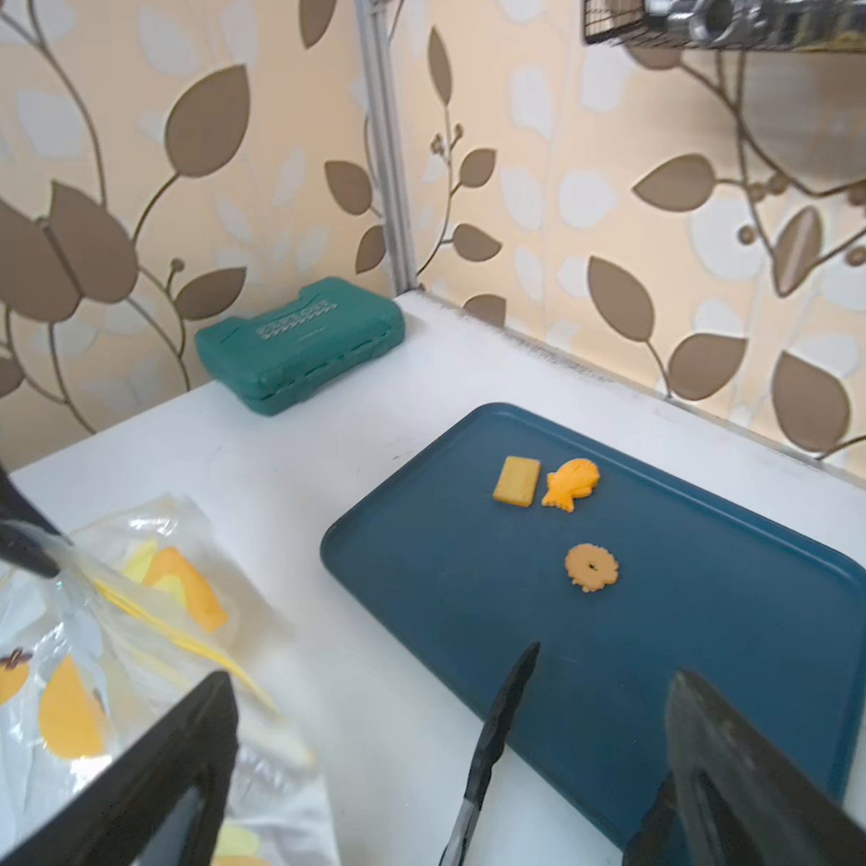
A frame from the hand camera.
**Question:** What distance separates the blue tray seen at column 715, row 637 from the camera? Measure in mm.
**Answer:** 345 mm

**Question:** How far sideways must you move the gripper to be aligned with the blue tray seen at column 715, row 637? Measure in mm.
**Answer:** Right: 190 mm

